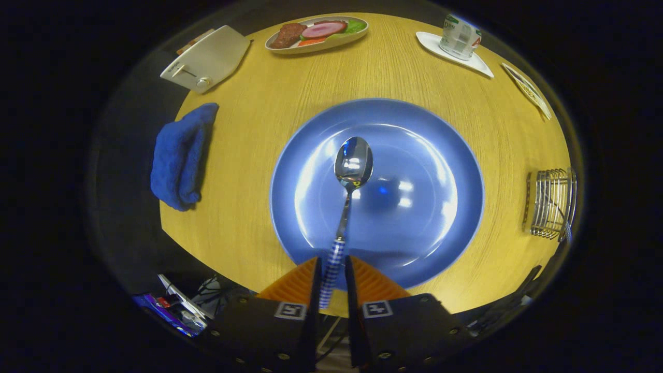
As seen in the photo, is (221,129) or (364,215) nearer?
(364,215)

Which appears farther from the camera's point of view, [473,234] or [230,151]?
[230,151]

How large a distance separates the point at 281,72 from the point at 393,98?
0.181m

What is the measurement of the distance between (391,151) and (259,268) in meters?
0.236

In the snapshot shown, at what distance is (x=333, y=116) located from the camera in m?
0.151

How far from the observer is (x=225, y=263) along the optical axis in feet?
0.701

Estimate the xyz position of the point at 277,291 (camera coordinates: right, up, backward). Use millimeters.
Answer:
(-36, -70, -84)

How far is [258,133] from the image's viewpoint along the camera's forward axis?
195 millimetres

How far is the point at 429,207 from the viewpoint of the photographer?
0.497 feet

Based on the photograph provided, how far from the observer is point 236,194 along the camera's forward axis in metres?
0.203

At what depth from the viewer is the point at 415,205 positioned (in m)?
0.155

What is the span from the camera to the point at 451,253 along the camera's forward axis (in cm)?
13.2

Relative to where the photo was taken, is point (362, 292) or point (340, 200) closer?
point (362, 292)

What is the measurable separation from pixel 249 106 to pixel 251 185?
139mm

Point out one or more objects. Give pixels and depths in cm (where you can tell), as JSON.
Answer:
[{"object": "white toaster", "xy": [207, 60]}, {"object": "round wooden table", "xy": [259, 155], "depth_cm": 19.5}, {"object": "wire cutlery holder", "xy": [551, 203]}, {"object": "spoon", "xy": [348, 200], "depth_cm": 16.3}, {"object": "white coaster", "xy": [476, 65]}, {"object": "blue cloth", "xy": [178, 155]}]

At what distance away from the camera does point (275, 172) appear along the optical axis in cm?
14.7

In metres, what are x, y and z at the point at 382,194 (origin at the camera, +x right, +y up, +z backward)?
(0.045, -0.001, -0.161)

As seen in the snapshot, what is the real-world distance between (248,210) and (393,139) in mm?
196
